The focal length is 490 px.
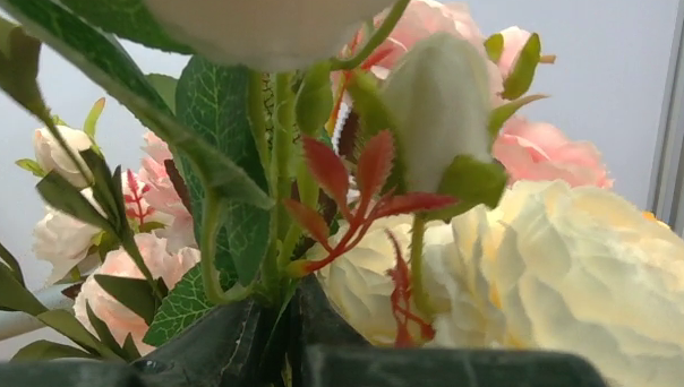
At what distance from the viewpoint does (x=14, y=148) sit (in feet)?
1.846

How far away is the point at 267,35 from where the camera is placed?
6.8cm

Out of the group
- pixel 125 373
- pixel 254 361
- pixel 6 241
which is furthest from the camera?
pixel 6 241

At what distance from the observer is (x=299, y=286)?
0.117 meters

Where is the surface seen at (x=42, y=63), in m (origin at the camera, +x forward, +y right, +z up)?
(0.558, -0.359, 0.156)

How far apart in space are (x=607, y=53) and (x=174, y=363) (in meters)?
0.663

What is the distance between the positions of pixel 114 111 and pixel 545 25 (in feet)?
1.716

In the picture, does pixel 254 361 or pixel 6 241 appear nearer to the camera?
pixel 254 361

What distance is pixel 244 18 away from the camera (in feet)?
0.217

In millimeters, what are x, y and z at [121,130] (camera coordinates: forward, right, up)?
(574, -268, 77)

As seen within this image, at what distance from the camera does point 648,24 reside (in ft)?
1.989

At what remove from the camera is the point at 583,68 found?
0.610 m

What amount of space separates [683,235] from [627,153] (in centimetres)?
11.5

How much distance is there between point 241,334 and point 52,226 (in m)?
0.190

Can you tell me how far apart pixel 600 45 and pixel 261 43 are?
25.28 inches

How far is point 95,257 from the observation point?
0.236 meters

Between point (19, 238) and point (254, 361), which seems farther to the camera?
point (19, 238)

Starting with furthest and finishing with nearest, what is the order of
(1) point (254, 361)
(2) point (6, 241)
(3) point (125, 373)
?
(2) point (6, 241), (1) point (254, 361), (3) point (125, 373)

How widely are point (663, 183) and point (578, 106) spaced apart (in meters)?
0.137

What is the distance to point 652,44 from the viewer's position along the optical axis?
61.0 cm

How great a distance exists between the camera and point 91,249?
23.4 cm

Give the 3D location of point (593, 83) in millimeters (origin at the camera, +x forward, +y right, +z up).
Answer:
(613, 300, 132)

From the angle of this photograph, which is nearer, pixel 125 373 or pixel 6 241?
pixel 125 373
